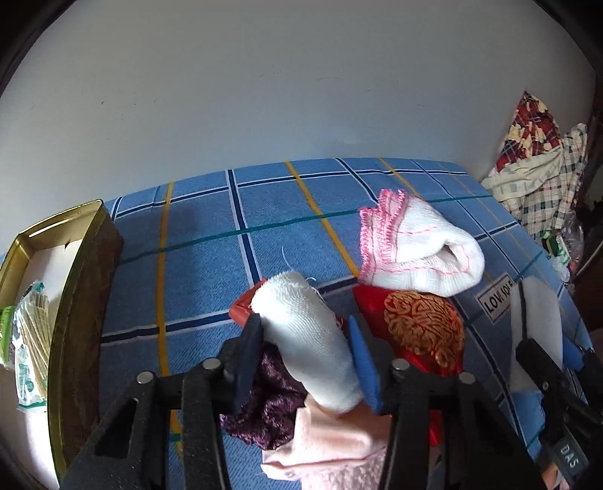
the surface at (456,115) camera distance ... 0.32 meters
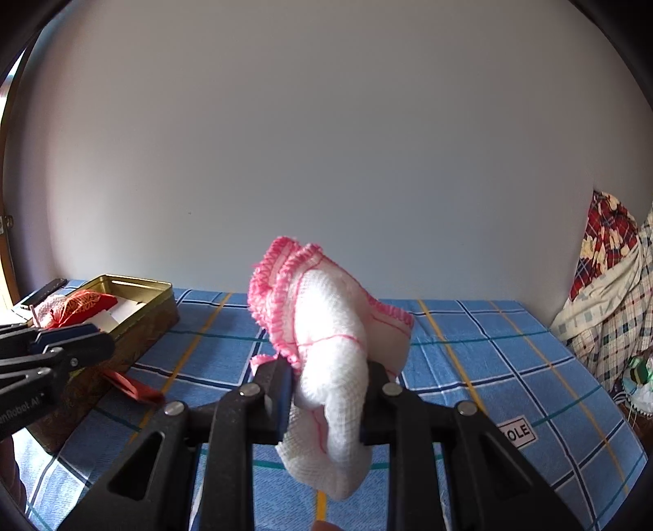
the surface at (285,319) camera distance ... 0.11 meters
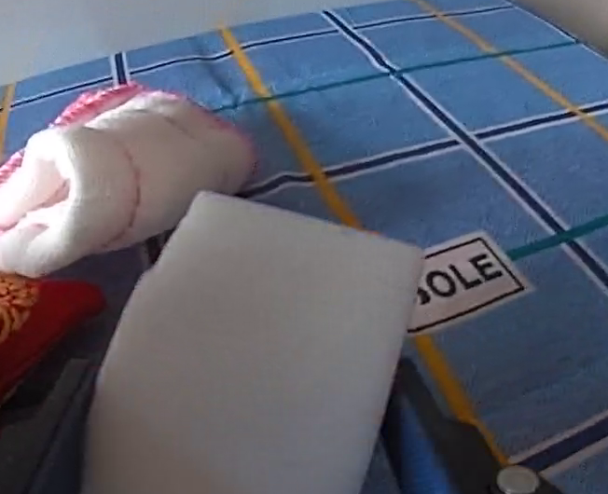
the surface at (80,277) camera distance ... 0.21 meters
